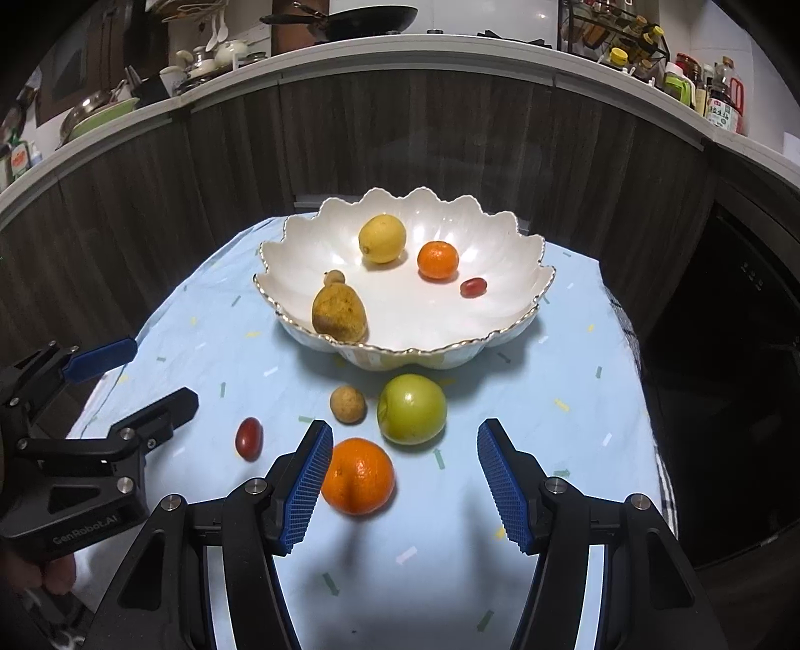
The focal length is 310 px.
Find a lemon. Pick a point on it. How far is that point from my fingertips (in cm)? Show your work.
Where the fingertips would meet: pixel (407, 430), depth ≈ 12.9 cm
Lemon: pixel (381, 238), depth ≈ 31.9 cm
Ahead = object depth - fingertip depth = 31.9 - 12.9 = 19.0 cm
Right of the fingertips ≈ -2.6 cm
Down from the fingertips ≈ -15.1 cm
Straight-line distance = sqrt(ahead^2 + right^2 + down^2) = sqrt(19.0^2 + (-2.6)^2 + (-15.1)^2) = 24.4 cm
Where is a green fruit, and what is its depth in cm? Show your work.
Pixel: (412, 405)
Edge pixels: (412, 374), (412, 444)
Apparent size = 444 - 374 = 70 px
Real size ≈ 4.6 cm
Depth = focal length * real size / apparent size = 310 * 4.6 / 70 = 20.4 cm
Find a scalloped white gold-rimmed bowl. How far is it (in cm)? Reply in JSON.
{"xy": [420, 321], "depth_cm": 29.0}
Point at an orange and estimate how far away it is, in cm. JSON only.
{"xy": [359, 479], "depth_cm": 15.7}
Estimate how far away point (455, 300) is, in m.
0.312
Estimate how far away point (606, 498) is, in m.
0.166
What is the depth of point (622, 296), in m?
0.623
